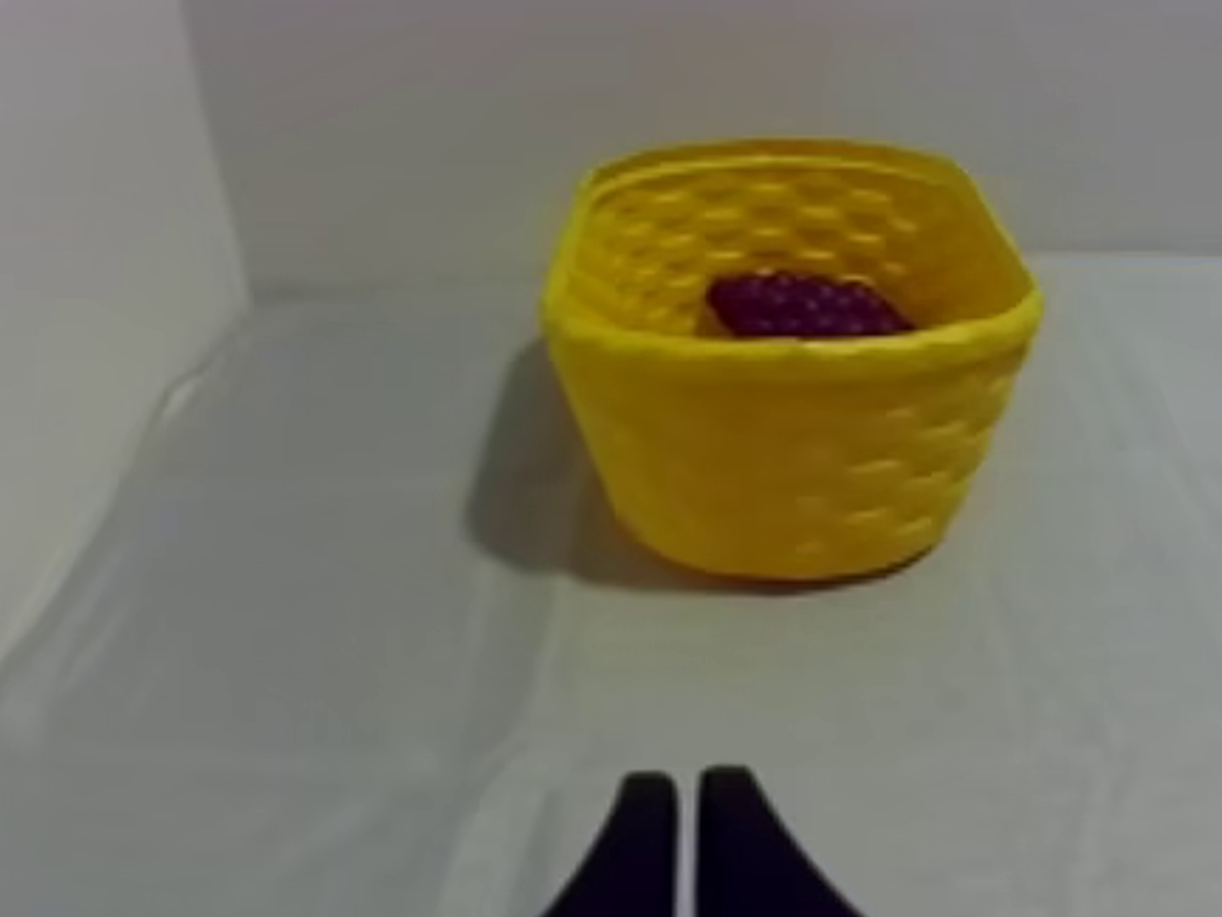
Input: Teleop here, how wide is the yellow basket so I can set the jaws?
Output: 174 millimeters
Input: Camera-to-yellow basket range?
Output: 373 millimeters
